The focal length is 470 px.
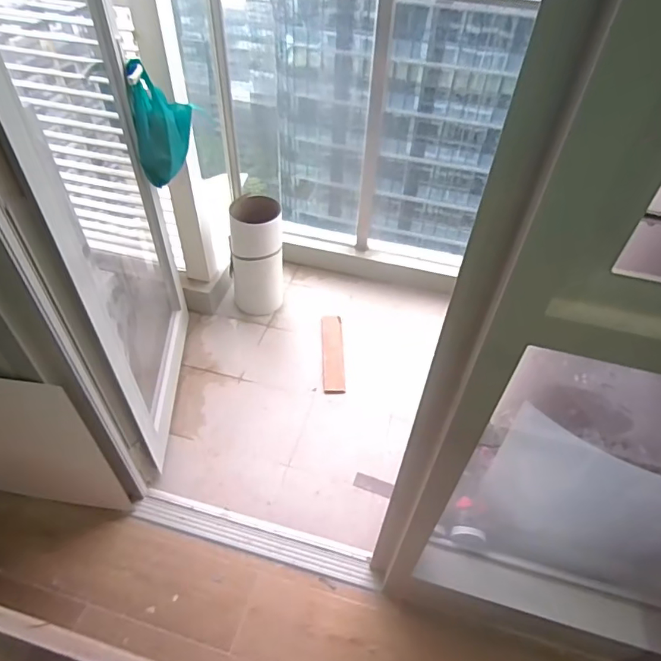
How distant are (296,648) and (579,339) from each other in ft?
3.690

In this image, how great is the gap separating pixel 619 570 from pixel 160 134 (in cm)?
167.1

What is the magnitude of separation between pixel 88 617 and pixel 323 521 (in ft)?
2.189

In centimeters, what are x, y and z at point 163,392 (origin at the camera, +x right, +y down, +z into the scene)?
(-56.3, 20.7, 159.0)

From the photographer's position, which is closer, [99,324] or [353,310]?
[99,324]

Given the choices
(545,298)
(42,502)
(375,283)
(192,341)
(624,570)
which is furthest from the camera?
(375,283)

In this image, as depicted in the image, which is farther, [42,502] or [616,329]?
[42,502]

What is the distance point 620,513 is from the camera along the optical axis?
1152mm

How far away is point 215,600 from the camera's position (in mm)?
1247

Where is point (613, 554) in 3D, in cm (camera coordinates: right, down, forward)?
(70.6, 55.9, 118.0)

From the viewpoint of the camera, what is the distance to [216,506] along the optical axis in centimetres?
147.4

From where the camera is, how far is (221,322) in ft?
6.660

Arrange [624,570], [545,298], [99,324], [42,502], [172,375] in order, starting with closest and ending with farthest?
[545,298], [99,324], [624,570], [42,502], [172,375]

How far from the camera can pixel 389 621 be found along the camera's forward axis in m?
1.227

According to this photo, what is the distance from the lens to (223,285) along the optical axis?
6.646 ft

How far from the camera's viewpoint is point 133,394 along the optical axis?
126.6cm

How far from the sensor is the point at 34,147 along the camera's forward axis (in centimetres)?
80.7

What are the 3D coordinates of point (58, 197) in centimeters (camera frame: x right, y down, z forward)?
(-50.4, -24.7, 87.6)

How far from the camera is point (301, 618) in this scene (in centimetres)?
125.1

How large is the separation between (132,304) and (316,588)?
36.91 inches

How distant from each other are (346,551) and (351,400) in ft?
1.750

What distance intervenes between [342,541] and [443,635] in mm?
383

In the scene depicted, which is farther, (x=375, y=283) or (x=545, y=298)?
(x=375, y=283)
